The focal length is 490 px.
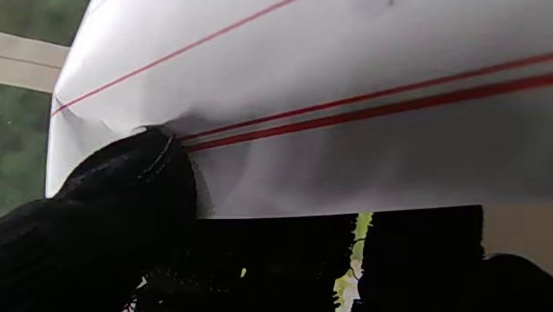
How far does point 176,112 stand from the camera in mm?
118

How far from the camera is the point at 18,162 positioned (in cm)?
46.9

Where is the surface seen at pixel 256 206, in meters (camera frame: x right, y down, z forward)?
(-0.005, 0.011, 0.106)

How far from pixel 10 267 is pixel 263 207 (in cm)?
5.4

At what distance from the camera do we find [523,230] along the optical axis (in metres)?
0.45

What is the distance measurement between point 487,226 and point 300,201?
45.4 centimetres

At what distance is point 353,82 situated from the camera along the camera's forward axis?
0.09 metres

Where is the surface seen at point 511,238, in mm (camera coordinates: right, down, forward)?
(209, 76, 464)

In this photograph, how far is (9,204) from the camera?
446 millimetres

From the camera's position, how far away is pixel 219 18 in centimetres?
11.2

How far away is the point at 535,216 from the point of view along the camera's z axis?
1.432 feet

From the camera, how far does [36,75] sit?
52.8cm

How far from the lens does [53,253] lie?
6.8 centimetres

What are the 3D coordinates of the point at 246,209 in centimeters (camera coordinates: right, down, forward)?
(-0.7, 1.2, 10.8)
